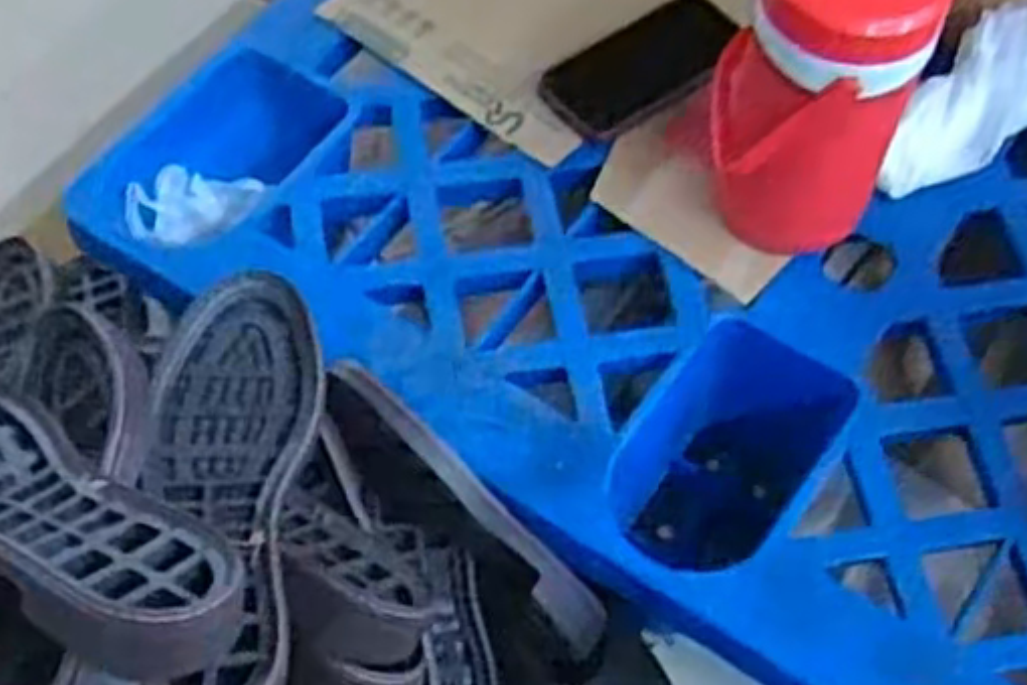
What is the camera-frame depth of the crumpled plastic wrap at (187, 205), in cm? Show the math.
Edges: (125, 190), (251, 212)
True size across the view ≈ 9.5 cm
Size in pixels = √((251 - 125)² + (212 - 190)²) = 128 px
Focal length ≈ 1260 px
Depth = focal length · true size / size in pixels = 1260 · 9.5 / 128 = 93.5 cm
